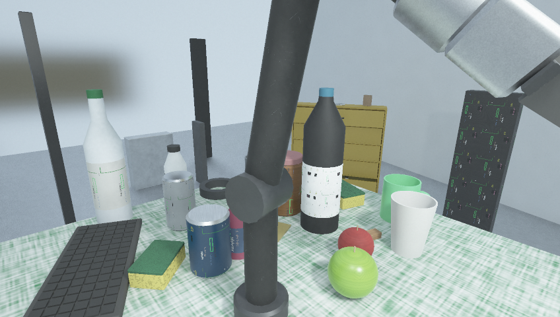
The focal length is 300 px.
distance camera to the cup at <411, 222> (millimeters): 558
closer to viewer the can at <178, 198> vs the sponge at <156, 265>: sponge
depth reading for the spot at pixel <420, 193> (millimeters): 610
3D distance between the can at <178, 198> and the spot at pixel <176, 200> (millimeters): 6
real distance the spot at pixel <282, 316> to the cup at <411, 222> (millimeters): 292
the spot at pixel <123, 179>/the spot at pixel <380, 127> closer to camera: spot at pixel <123, 179>
